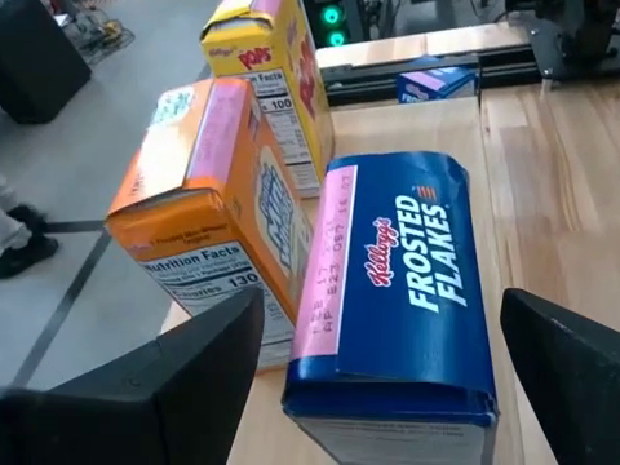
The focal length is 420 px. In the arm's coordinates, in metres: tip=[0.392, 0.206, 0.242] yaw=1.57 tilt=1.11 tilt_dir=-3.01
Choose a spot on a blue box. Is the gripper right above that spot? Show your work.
Blue box: at (401, 291)
Where the gripper would land: (388, 309)
Gap right in the picture ≈ 0.006 m
Gap up in the picture ≈ -0.011 m, ignoring height (the point only appears above the landing spot because of the viewpoint)
Picture right, in the arm's axes = (cos(yaw), sin(yaw)) = (cos(1.57), sin(1.57)) = (0.001, 1.000)
Picture up, in the arm's axes = (-sin(yaw), cos(yaw)) = (-1.000, 0.001)
Move = gap right × picture right + gap up × picture up = 0.006 × (0.001, 1.000) + (-0.011) × (-1.000, 0.001) = (0.011, 0.006) m
Goal = tip + move = (0.392, 0.206) + (0.011, 0.006) = (0.403, 0.212) m
Distance to move = √(0.011² + 0.006²) = 0.013 m
Lined up (within 0.02 m)? 0.013 < 0.02, so yes
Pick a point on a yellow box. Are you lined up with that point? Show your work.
Yellow box: at (262, 65)
Where the gripper would land: (388, 309)
Gap right in the picture ≈ -0.055 m
Gap up in the picture ≈ 0.147 m
Picture right, in the arm's axes = (cos(yaw), sin(yaw)) = (cos(1.57), sin(1.57)) = (0.001, 1.000)
Picture up, in the arm's axes = (-sin(yaw), cos(yaw)) = (-1.000, 0.001)
Move = gap right × picture right + gap up × picture up = -0.055 × (0.001, 1.000) + 0.147 × (-1.000, 0.001) = (-0.147, -0.055) m
Goal = tip + move = (0.392, 0.206) + (-0.147, -0.055) = (0.245, 0.151) m
Distance to move = √((-0.147)² + (-0.055)²) = 0.157 m
Lined up (within 0.02 m)? 0.157 ≥ 0.02, so no
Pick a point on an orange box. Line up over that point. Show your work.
Orange box: at (213, 212)
Where the gripper would land: (388, 309)
Gap right in the picture ≈ -0.049 m
Gap up in the picture ≈ 0.031 m
Picture right, in the arm's axes = (cos(yaw), sin(yaw)) = (cos(1.57), sin(1.57)) = (0.001, 1.000)
Picture up, in the arm's axes = (-sin(yaw), cos(yaw)) = (-1.000, 0.001)
Move = gap right × picture right + gap up × picture up = -0.049 × (0.001, 1.000) + 0.031 × (-1.000, 0.001) = (-0.031, -0.049) m
Goal = tip + move = (0.392, 0.206) + (-0.031, -0.049) = (0.361, 0.157) m
Distance to move = √((-0.031)² + (-0.049)²) = 0.058 m
Already lined up (within 0.02 m)? 0.058 ≥ 0.02, so no
